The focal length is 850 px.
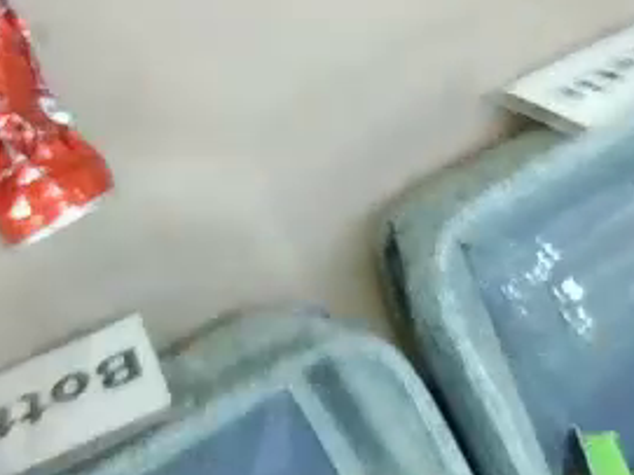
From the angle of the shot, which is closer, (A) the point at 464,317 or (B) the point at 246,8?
(A) the point at 464,317

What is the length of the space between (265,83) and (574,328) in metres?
0.199

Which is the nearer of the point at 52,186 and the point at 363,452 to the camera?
the point at 52,186

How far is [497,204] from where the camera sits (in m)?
0.320

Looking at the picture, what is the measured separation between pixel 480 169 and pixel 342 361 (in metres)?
0.108

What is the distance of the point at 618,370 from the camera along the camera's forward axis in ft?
1.415

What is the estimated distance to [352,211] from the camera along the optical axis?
0.391 m

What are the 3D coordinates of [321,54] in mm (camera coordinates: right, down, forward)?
(2, -83, 382)

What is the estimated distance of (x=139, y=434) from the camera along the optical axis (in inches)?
11.64

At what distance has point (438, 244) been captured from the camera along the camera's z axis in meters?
0.314

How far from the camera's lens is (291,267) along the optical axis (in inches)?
15.16

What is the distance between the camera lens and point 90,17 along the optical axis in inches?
13.90

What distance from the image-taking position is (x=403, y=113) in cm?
39.4

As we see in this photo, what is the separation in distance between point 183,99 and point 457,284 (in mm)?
144

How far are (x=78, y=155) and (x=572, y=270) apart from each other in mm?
248

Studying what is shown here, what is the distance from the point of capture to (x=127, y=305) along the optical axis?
0.366 meters

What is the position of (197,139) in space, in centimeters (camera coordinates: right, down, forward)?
(-5.2, -4.3, 37.0)

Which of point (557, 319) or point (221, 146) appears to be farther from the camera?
point (557, 319)

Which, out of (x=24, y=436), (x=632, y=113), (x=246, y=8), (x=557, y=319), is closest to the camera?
(x=24, y=436)

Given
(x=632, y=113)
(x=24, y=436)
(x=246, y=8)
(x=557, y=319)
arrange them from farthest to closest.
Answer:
(x=557, y=319) > (x=246, y=8) > (x=632, y=113) > (x=24, y=436)

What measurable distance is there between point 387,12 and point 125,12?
12.1cm

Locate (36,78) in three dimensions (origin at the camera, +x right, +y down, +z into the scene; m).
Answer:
(-0.114, -0.065, 0.328)

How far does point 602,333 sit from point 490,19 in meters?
0.171
